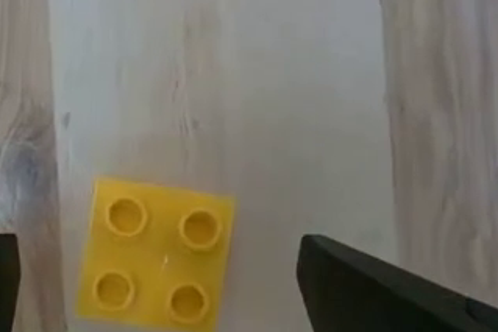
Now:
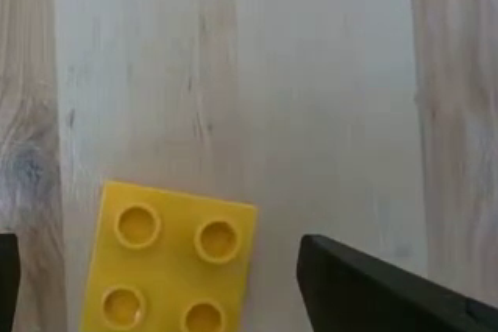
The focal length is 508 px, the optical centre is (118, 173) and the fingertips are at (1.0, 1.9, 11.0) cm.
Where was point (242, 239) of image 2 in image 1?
[222, 227]
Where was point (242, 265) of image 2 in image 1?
[223, 251]
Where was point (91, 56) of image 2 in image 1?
[84, 63]
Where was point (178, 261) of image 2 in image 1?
[164, 248]
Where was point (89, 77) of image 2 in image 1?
[83, 81]
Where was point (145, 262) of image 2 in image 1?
[134, 249]
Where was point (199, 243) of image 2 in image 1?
[182, 232]
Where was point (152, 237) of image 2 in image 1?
[140, 227]
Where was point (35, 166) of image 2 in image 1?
[33, 163]
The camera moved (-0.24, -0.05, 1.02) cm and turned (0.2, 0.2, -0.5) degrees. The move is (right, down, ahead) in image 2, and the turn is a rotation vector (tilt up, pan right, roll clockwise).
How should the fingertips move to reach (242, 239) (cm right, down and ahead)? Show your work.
Same point in image 1: (222, 227)
Lens distortion: small
With the camera's turn undone = (222, 227) rotated by (-0.2, -0.2, 0.5) degrees = (220, 230)
Shift in x = 220 - 242 = -22 px
Pixels from centre = 220 - 118 = 102 px
Depth = (focal length · move right - pixels from centre · move ahead) / shift = (508 · (-0.24) - 102 · 1.02) / (-22) = (-121.92 - 104.04) / (-22) = -225.96 / (-22) = 10.3 cm
Right of the camera = (x - centre x) · depth / focal length = (242 - 118) · 10.3 / 508 = 2.5 cm
Down from the camera = (y - centre y) · depth / focal length = (239 - 173) · 10.3 / 508 = 1.3 cm
From the fingertips = (right, down, depth) - fingertips = (2.5, 1.3, 10.3) - (1.0, 1.9, 11.0) = (1.5, -0.6, -0.7) cm
Between the fingers? yes
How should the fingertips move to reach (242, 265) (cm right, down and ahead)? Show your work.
Same point in image 1: (223, 251)
Lens distortion: small
With the camera's turn undone = (223, 251) rotated by (-0.2, -0.2, 0.5) degrees = (221, 254)
Shift in x = 221 - 242 = -21 px
Pixels from centre = 221 - 118 = 103 px
Depth = (focal length · move right - pixels from centre · move ahead) / shift = (508 · (-0.24) - 103 · 1.02) / (-21) = (-121.92 - 105.06) / (-21) = -226.98 / (-21) = 10.8 cm
Right of the camera = (x - centre x) · depth / focal length = (242 - 118) · 10.8 / 508 = 2.6 cm
Down from the camera = (y - centre y) · depth / focal length = (265 - 173) · 10.8 / 508 = 2.0 cm
From the fingertips = (right, down, depth) - fingertips = (2.6, 2.0, 10.8) - (1.0, 1.9, 11.0) = (1.6, 0.1, -0.2) cm
Between the fingers? yes
